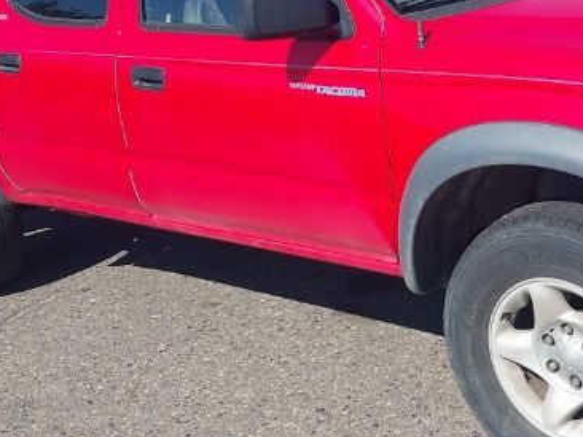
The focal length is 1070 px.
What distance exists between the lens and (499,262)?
3018mm

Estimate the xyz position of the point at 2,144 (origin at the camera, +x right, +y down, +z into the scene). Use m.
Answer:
(-1.24, -0.32, 4.77)

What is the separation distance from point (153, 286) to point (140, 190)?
1044 millimetres

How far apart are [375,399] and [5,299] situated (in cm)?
224

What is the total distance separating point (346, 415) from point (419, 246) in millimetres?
767

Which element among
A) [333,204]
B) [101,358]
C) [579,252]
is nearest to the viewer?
[579,252]

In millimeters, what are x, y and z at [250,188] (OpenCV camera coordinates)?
(-139, -105, 3797)

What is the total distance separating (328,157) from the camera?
3.49m

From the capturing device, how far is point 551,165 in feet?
9.26

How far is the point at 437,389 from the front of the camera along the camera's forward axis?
3.84 meters

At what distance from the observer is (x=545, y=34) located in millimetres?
2979

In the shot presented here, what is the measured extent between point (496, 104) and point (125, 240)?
3372 mm

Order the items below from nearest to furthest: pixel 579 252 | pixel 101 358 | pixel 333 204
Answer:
pixel 579 252 < pixel 333 204 < pixel 101 358

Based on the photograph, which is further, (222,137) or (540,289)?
(222,137)

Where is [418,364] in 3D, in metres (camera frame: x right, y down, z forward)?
(0.48, 0.55, 4.04)

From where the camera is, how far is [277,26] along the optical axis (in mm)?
3180

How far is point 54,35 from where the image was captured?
433cm

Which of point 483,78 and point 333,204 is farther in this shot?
point 333,204

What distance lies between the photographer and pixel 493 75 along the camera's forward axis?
2.98m

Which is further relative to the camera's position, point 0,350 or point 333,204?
point 0,350

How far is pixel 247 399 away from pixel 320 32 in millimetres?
1402

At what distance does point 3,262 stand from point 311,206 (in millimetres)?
2144

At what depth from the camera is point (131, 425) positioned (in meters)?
3.96
